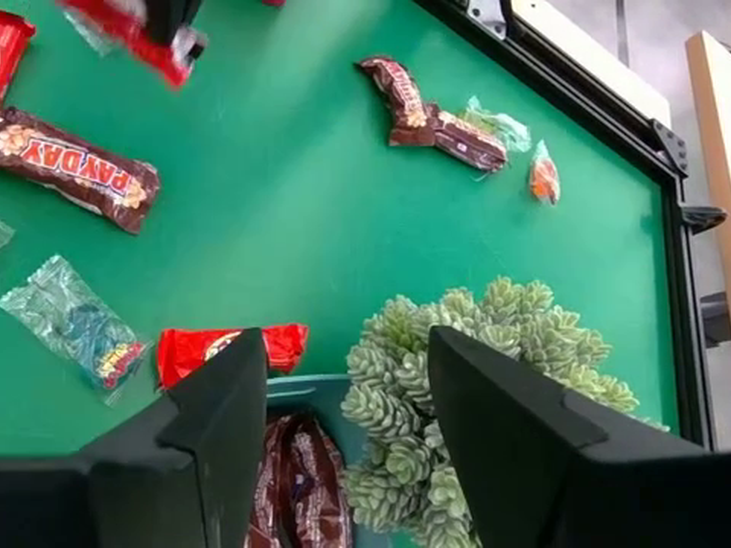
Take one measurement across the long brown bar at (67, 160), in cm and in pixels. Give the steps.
Real span ≈ 3.2 cm
Edge pixels: (54, 190), (78, 137)
Span in pixels = √((78 − 54)² + (190 − 137)²) = 58 px
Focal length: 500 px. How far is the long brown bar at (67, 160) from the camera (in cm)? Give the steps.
Depth = focal length × real span / span in pixels = 500 × 3.2 / 58 = 27.6 cm
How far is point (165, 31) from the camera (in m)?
0.25
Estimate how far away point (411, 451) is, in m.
0.20
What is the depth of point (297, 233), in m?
0.34
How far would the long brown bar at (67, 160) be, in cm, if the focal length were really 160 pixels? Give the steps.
Depth = focal length × real span / span in pixels = 160 × 3.2 / 58 = 8.8 cm
